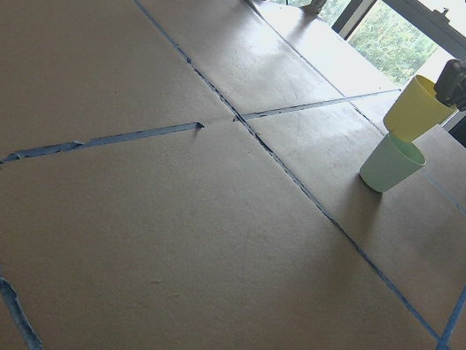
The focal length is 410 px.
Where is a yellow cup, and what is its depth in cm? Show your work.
Position in the image: (417, 110)
Edges: (400, 95), (430, 128)
Apparent span = sqrt((430 - 400)**2 + (128 - 95)**2) = 45 px
Actual span ~ 6.4 cm
Depth = focal length * actual span / apparent span = 410 * 6.4 / 45 = 58.3 cm
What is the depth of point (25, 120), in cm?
40.8
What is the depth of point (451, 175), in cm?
92.5
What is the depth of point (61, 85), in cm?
47.2
